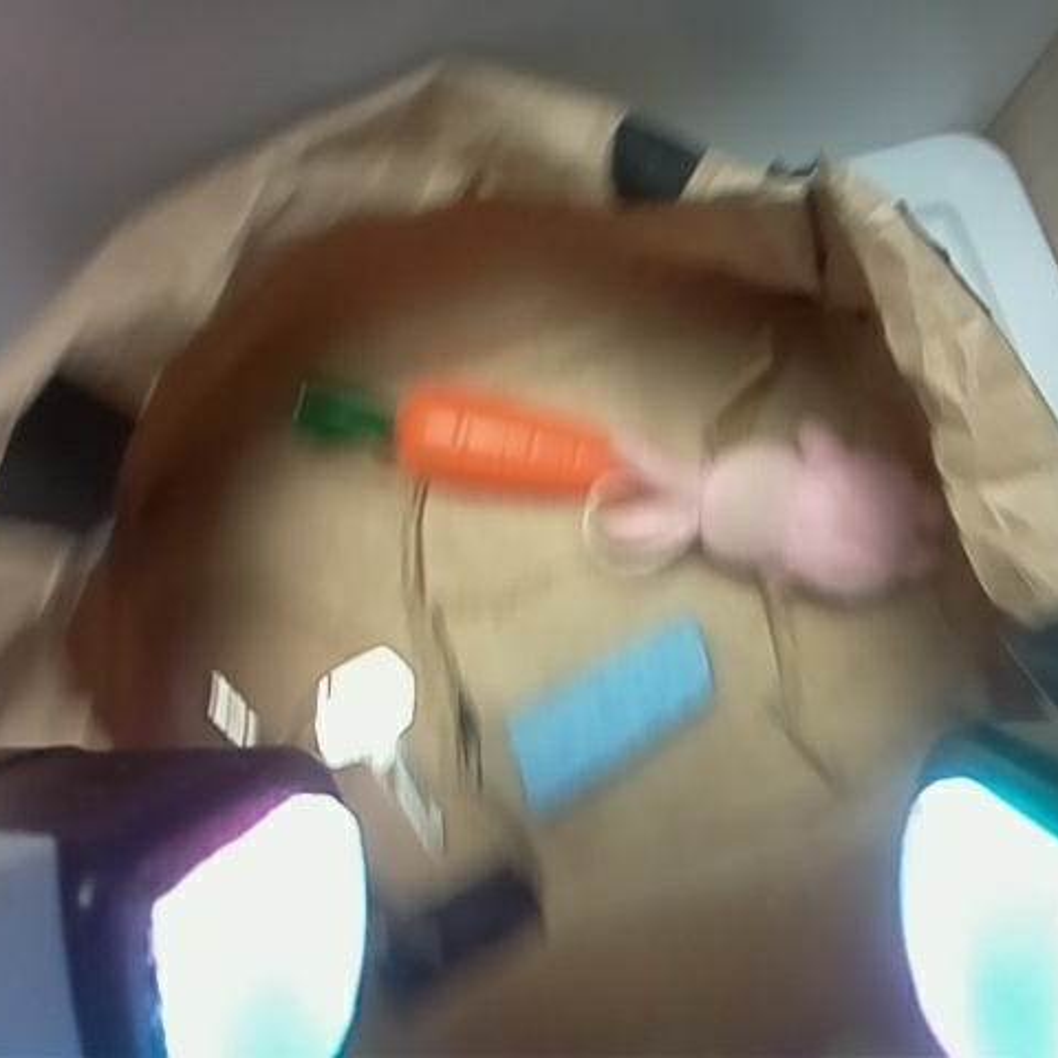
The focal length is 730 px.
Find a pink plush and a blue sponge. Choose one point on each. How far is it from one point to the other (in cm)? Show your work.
Pink plush: at (810, 508), depth: about 20.6 cm
Blue sponge: at (611, 710), depth: about 22.2 cm
Gap across the image: about 8.3 cm
Depth gap = 22.2 - 20.6 = 1.6 cm
Distance = sqrt(gap across the image^2 + depth gap^2) = sqrt(8.3^2 + 1.6^2) = 8.5 cm
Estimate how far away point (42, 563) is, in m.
0.147
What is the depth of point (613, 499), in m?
0.229
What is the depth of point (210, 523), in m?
0.233
